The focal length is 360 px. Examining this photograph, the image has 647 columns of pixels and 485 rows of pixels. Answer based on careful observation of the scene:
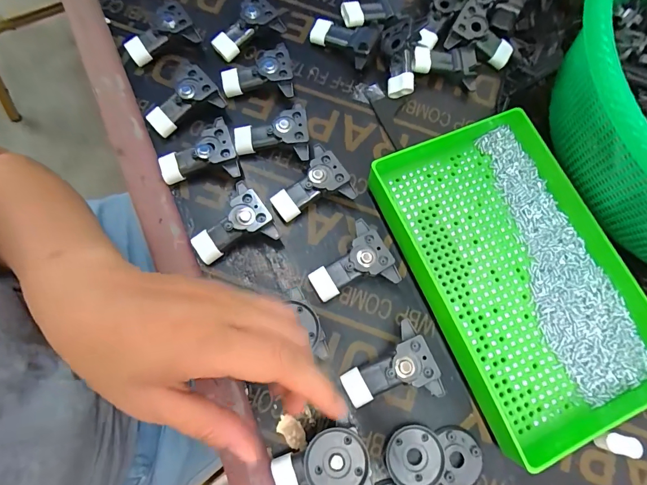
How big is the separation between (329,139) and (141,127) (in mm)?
169

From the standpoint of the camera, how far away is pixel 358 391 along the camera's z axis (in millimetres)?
271

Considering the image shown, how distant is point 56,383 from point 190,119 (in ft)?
0.76

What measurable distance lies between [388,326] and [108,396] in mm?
198

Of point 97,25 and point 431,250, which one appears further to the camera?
point 97,25

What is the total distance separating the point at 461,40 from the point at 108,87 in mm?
339

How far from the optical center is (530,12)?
37.7 cm

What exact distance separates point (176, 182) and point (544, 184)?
319mm

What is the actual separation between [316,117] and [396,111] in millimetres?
80

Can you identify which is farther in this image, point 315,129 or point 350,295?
point 315,129

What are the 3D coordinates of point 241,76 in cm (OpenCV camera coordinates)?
(-7.6, -15.4, 33.6)

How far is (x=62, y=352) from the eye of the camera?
179 mm

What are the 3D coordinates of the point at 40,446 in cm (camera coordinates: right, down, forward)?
(-17.3, 12.5, 22.0)

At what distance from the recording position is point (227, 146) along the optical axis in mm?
304

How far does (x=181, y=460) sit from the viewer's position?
0.39 m

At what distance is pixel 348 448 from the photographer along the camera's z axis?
0.804 ft

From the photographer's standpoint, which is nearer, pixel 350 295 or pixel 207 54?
pixel 350 295

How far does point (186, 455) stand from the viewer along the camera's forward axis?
39.6cm

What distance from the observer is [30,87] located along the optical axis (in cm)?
111.1

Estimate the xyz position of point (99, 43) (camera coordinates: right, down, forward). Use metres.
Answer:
(-0.218, -0.194, 0.351)

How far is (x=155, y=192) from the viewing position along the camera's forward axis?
30.5 centimetres
